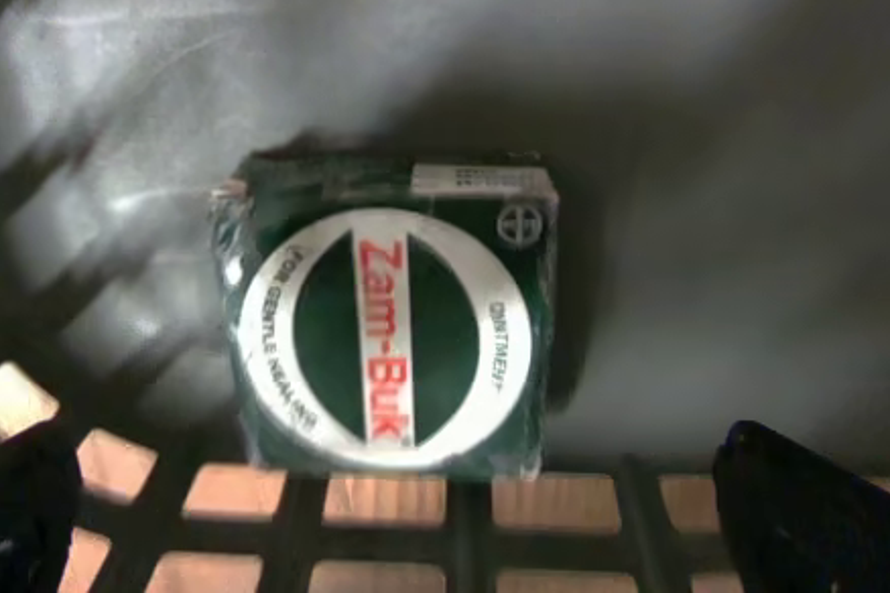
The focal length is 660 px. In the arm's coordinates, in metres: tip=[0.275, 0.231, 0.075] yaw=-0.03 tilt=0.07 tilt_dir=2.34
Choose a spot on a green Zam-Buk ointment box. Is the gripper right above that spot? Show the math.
Green Zam-Buk ointment box: pixel (391, 313)
Spot straight below the gripper: (395, 338)
Offset right in the image ≈ 0.000 m
Offset up in the image ≈ 0.005 m
Image right, in the arm's axes = (cos(yaw), sin(yaw)) = (cos(-0.03), sin(-0.03)) = (1.000, -0.030)
Image up, in the arm's axes = (-sin(yaw), cos(yaw)) = (0.030, 1.000)
Move = offset right × image right + offset up × image up = 0.000 × (1.000, -0.030) + 0.005 × (0.030, 1.000) = (0.000, 0.005) m
Target = tip + move = (0.275, 0.231) + (0.000, 0.005) = (0.275, 0.236) m
Length of the move = √(0.000² + 0.005²) = 0.005 m
Lined up (within 0.02 m)? 0.005 < 0.02, so yes
